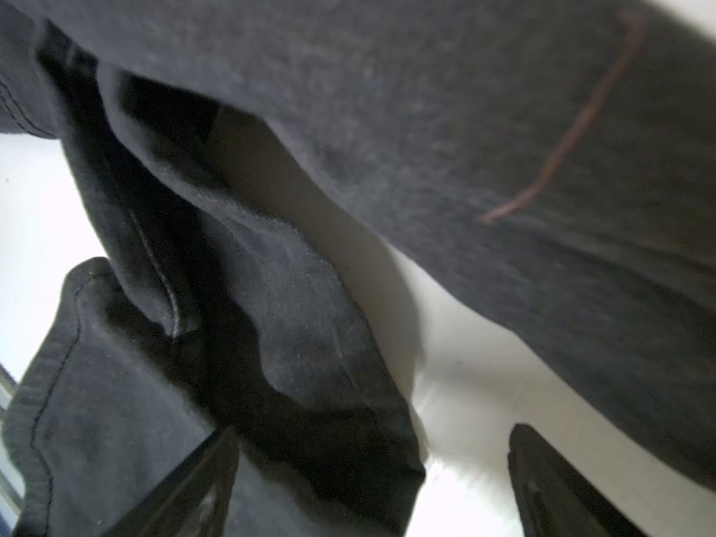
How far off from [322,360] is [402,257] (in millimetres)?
49

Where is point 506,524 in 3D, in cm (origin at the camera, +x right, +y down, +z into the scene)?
(5.3, 8.5, 11.3)

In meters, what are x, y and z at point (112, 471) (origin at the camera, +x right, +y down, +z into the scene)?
(-0.111, 0.086, 0.150)

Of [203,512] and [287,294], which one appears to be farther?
[287,294]

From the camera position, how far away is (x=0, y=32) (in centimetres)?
14.7

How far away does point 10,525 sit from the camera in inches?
7.33

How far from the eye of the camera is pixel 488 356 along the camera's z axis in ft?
0.38

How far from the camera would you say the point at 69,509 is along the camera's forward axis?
0.16 m

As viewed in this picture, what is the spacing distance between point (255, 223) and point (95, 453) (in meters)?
0.13

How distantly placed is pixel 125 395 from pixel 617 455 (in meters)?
0.19

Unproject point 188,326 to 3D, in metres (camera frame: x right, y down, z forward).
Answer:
(-0.070, 0.022, 0.135)

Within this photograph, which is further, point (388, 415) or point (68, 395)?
point (68, 395)

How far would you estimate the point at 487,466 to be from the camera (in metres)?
0.11

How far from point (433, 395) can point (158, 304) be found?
11.3 centimetres

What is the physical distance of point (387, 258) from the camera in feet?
0.41

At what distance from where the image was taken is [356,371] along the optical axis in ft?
0.40

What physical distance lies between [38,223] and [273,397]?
0.539 feet

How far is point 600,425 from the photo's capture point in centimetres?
10.5

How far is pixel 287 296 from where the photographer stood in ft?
0.42

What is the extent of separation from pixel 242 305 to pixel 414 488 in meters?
0.10

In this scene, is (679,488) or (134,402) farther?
(134,402)

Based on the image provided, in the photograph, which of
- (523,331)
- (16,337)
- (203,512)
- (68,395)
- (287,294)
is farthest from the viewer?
(16,337)

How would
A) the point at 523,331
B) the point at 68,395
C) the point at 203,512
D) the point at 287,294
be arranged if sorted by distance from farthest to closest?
the point at 68,395 → the point at 287,294 → the point at 523,331 → the point at 203,512
